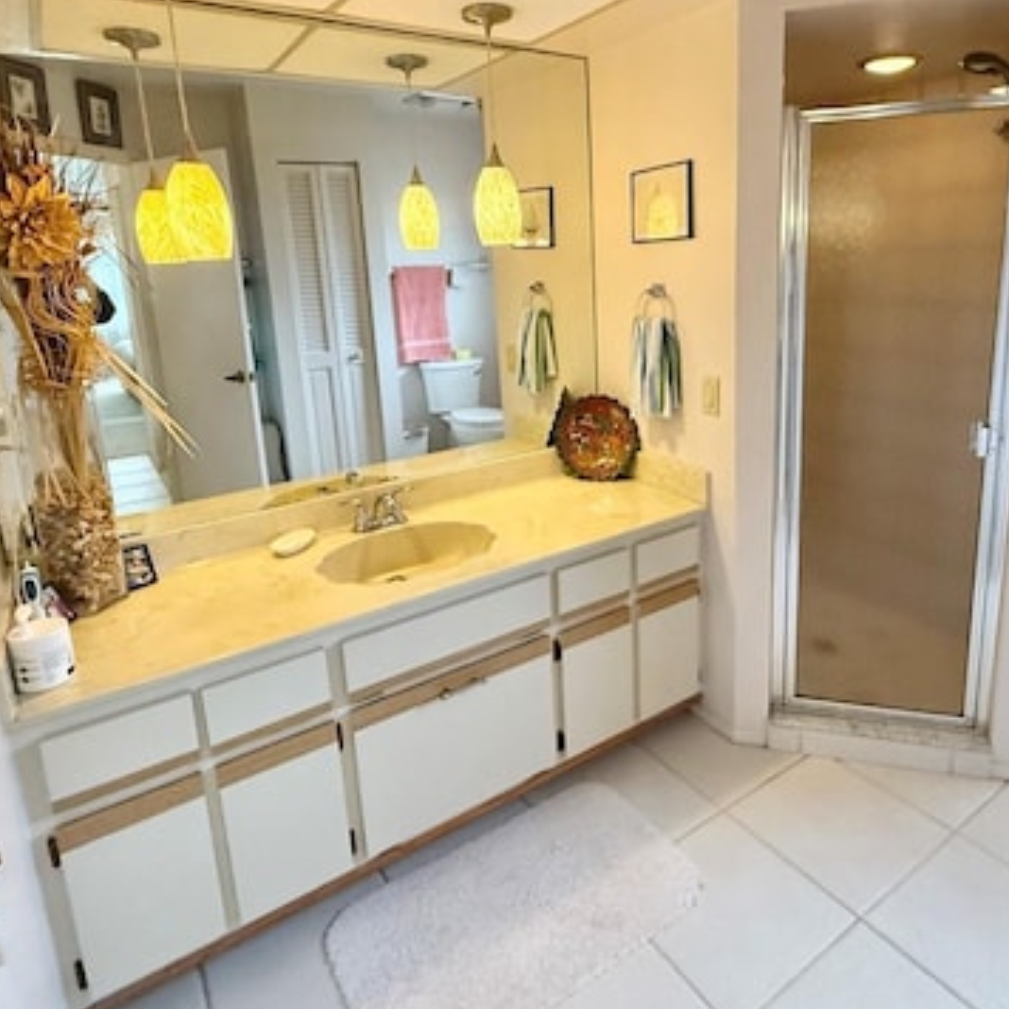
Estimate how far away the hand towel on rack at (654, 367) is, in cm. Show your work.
Edge pixels: (658, 315), (657, 418)
Actual span ≈ 32.2 cm
Apparent span = √((658 - 657)² + (418 - 315)²) = 103 px
Focal length ≈ 720 px
Depth = focal length × actual span / apparent span = 720 × 32.2 / 103 = 225.1 cm
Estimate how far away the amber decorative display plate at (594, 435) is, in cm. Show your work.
Edge pixels: (547, 436), (641, 436)
Actual span ≈ 32.2 cm
Apparent span = 641 - 547 = 94 px
Depth = focal length × actual span / apparent span = 720 × 32.2 / 94 = 246.6 cm
